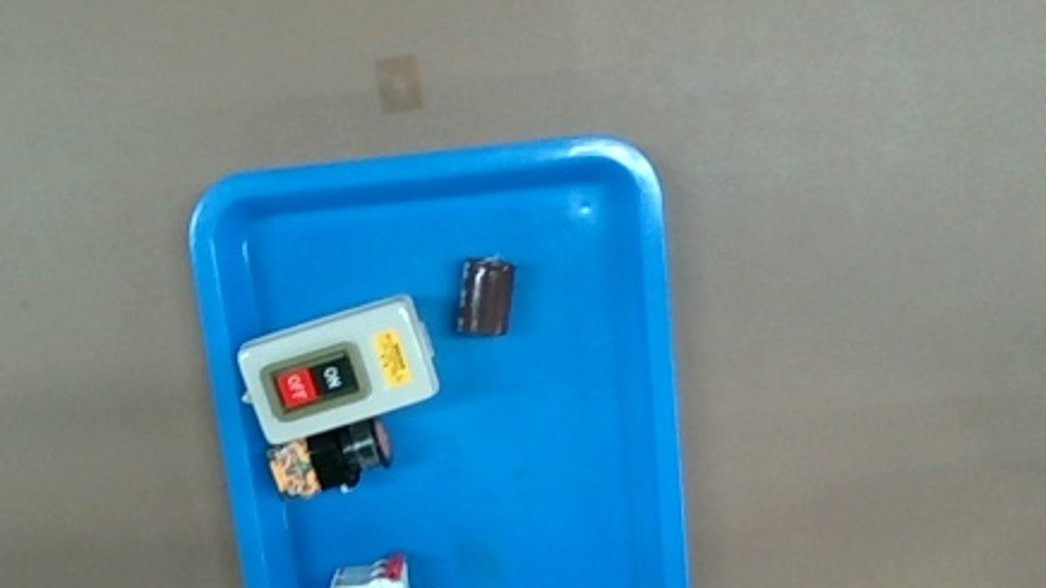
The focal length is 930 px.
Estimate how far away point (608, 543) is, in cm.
58.5
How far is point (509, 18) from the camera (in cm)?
52.3
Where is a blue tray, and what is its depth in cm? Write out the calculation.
Pixel: (531, 490)
Edges: (224, 455), (674, 407)
Apparent size = √((674 − 224)² + (455 − 407)²) = 453 px
True size ≈ 26.2 cm
Distance from the camera = focal length × true size ÷ apparent size = 930 × 26.2 ÷ 453 = 53.8 cm
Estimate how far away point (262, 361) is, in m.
0.50
